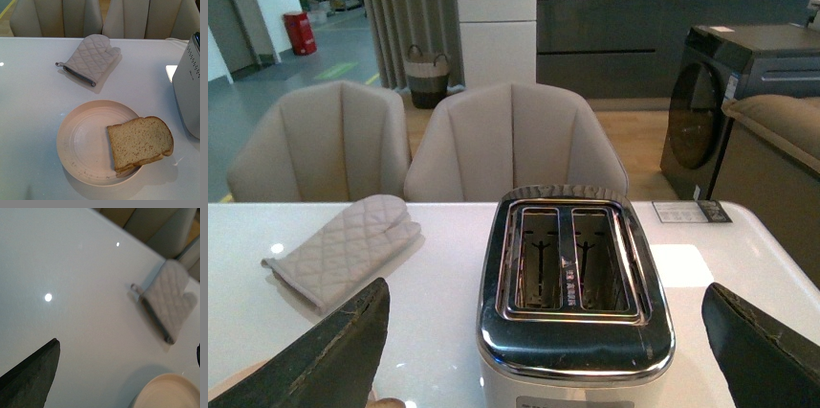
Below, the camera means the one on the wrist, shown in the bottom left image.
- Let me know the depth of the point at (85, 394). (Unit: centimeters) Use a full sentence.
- Seen from the camera, the point at (85, 394) lies at a depth of 28.3 cm.
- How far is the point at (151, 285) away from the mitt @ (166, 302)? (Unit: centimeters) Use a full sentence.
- The direct distance between the point at (151, 285) and the mitt @ (166, 302) works out to 5.7 cm.
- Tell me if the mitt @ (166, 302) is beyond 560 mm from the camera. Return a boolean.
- False
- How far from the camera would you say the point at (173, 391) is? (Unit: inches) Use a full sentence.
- From the viewpoint of this photo, the point at (173, 391) is 13.3 in away.
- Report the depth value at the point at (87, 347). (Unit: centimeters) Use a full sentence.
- The point at (87, 347) has a depth from the camera of 32.1 cm.
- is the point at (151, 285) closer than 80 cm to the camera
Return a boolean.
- True
